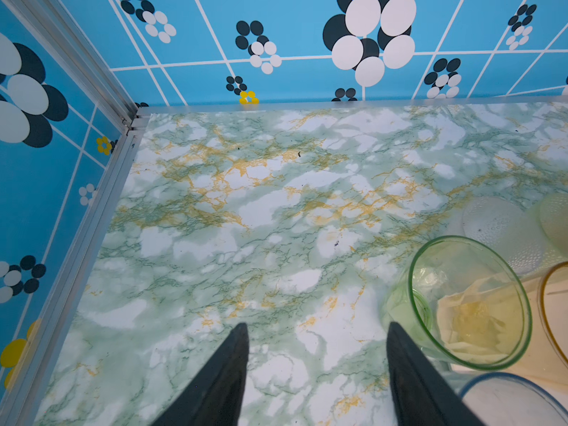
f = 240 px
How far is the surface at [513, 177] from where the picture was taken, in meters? Roughly 0.344 m from the viewpoint.
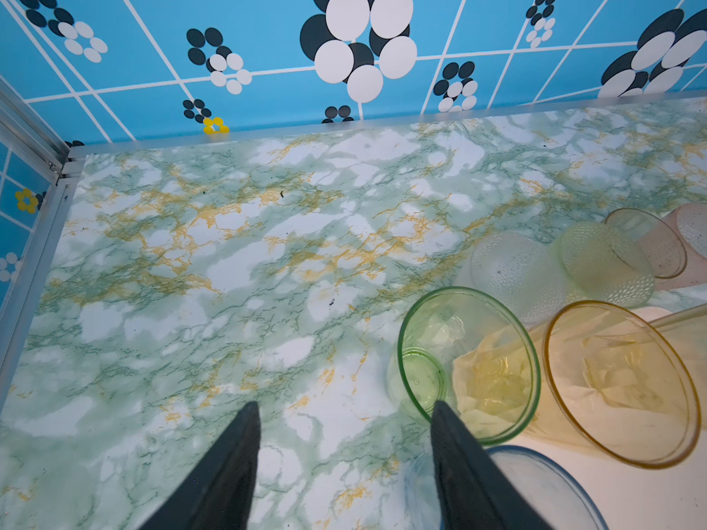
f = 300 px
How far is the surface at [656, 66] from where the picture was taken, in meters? Roughly 0.523 m from the viewpoint.
